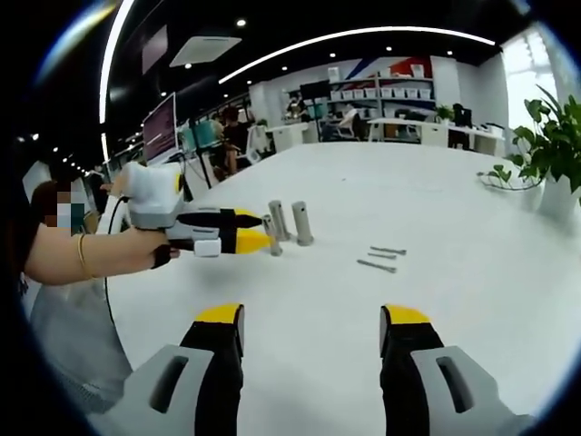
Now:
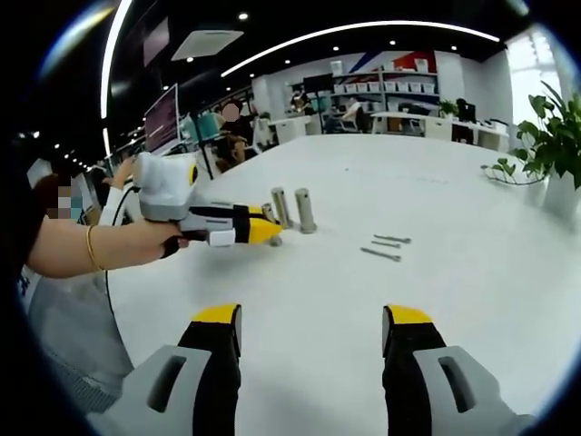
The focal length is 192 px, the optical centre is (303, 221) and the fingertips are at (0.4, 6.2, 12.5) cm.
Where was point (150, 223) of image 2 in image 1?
[139, 232]
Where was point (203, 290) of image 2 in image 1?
[201, 299]
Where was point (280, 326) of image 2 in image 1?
[278, 334]
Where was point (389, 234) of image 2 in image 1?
[385, 246]
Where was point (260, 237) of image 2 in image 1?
[247, 248]
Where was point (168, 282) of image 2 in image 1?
[166, 290]
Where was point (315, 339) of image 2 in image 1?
[313, 347]
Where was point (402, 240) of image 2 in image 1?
[398, 251]
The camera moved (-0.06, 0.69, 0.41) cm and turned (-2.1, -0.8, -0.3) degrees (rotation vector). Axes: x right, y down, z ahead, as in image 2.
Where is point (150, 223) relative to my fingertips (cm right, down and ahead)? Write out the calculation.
Match in image 1: (139, 232)
Lens distortion: too large to triangulate
Depth ~ 16.4 cm
Right of the camera ~ -17.1 cm
Down from the camera ~ 0.3 cm
Offset = (right, down, depth) - fingertips = (-17.1, 0.3, 16.4) - (0.4, 6.2, 12.5) = (-17.5, -5.9, 3.9) cm
Would closing now pinch that exact spot? no
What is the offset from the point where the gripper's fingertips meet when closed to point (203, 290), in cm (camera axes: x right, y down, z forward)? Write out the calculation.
Match in image 1: (201, 299)
Lens distortion: too large to triangulate
Depth ~ 21.4 cm
Right of the camera ~ -12.9 cm
Down from the camera ~ 9.0 cm
Offset = (right, down, depth) - fingertips = (-12.9, 9.0, 21.4) - (0.4, 6.2, 12.5) = (-13.3, 2.8, 8.9) cm
Would closing now pinch that exact spot? no
